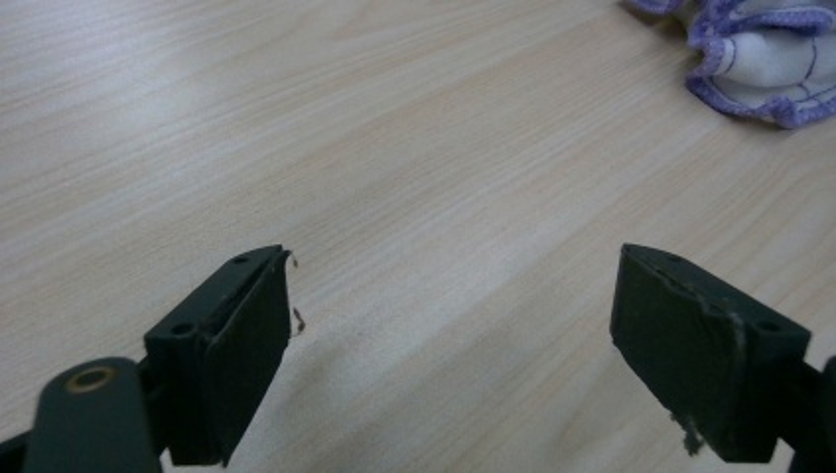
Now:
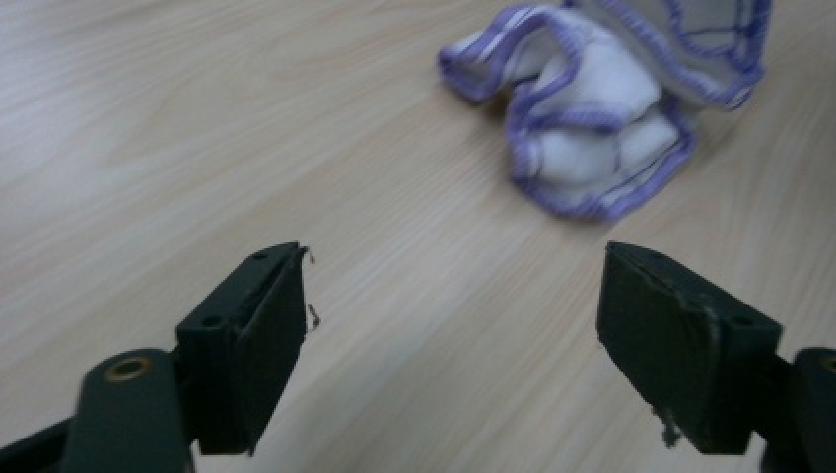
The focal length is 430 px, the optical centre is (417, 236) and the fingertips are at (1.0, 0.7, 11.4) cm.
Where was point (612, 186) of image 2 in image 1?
[796, 99]
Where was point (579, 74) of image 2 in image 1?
out of view
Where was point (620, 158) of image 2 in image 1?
[813, 65]
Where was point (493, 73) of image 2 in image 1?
out of view
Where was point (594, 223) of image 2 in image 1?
[774, 128]
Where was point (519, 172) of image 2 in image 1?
[708, 68]
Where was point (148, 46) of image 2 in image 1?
out of view
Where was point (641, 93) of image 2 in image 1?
out of view
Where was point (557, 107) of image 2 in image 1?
[755, 10]
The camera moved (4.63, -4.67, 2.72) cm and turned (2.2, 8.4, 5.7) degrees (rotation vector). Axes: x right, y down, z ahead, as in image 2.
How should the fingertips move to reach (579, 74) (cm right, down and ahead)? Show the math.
Match in image 1: out of view, so can't triangulate
Estimated depth ≈ 16.1 cm
Right of the camera = (x − centre x) × depth / focal length = (579 − 417) × 16.1 / 430 = 6.1 cm
Down from the camera = (y − centre y) × depth / focal length = (74 − 236) × 16.1 / 430 = -6.1 cm
Offset = (right, down, depth) − fingertips = (6.1, -6.1, 16.1) − (1.0, 0.7, 11.4) = (5.1, -6.8, 4.7) cm
Is that point where the fingertips would close? no
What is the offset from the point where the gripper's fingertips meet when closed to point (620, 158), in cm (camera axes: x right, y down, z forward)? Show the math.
Match in image 1: (813, 65)
Lens distortion: small
Corrected for the turn = (813, 65) rotated by (-2.2, -8.4, -5.7) degrees = (690, 70)
Shift in y = 70 − 158 = -88 px
Pixels from centre = 70 − 236 = -166 px
Depth = (focal length × move down − pixels from centre × move ahead) / shift = (430 × (-4.67) − (-166) × 2.72) / (-88) = (-2008.1 − (-451.52)) / (-88) = -1556.58 / (-88) = 17.7 cm
Right of the camera = (x − centre x) × depth / focal length = (620 − 417) × 17.7 / 430 = 8.4 cm
Down from the camera = (y − centre y) × depth / focal length = (158 − 236) × 17.7 / 430 = -3.2 cm
Offset = (right, down, depth) − fingertips = (8.4, -3.2, 17.7) − (1.0, 0.7, 11.4) = (7.4, -3.9, 6.3) cm
Is that point where the fingertips would close? no
